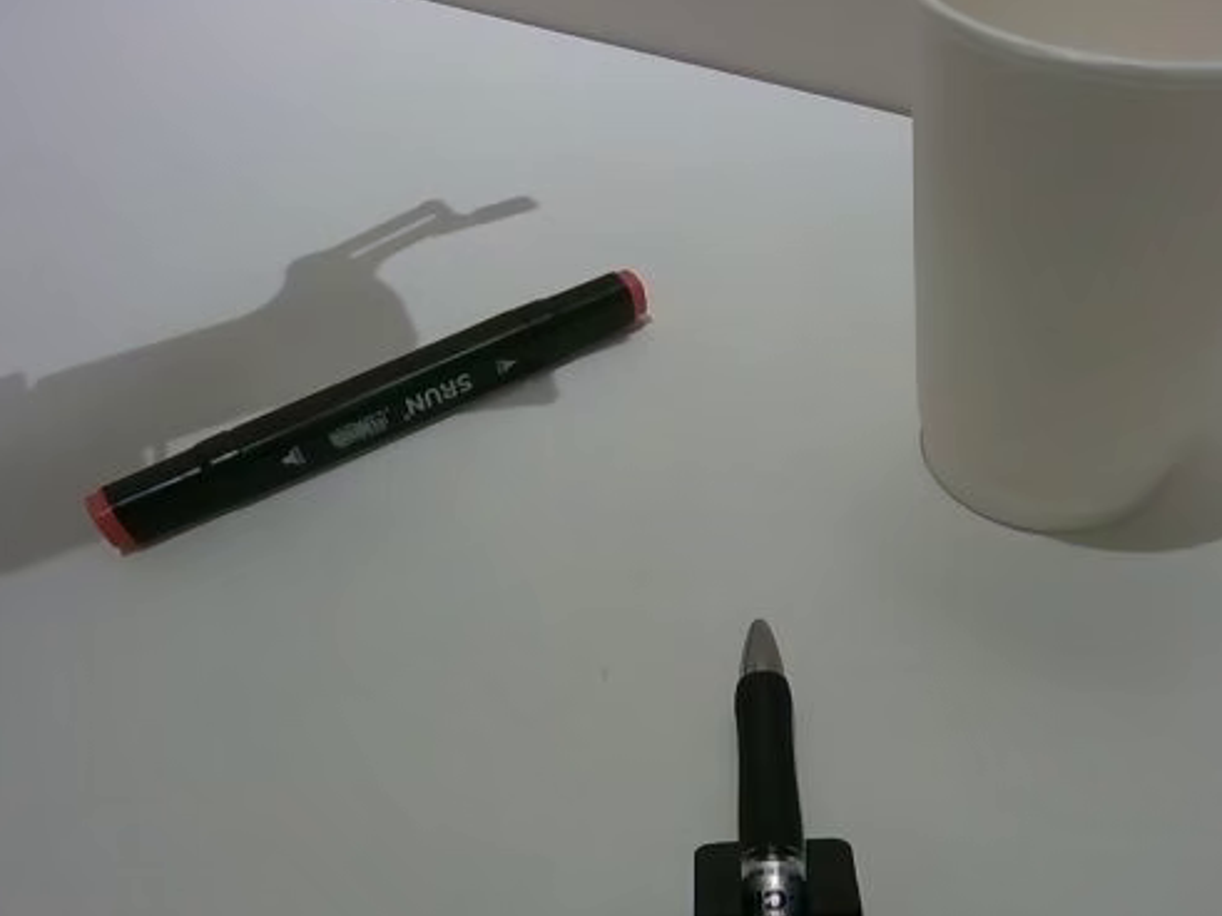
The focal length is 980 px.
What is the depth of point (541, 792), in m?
0.206
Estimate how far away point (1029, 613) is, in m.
0.232
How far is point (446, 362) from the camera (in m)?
0.267
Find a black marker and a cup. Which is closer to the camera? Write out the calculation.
Black marker: pixel (265, 456), depth ≈ 25.0 cm
Cup: pixel (1128, 145), depth ≈ 15.6 cm
Comparison: 15.6 < 25.0
Closer: cup
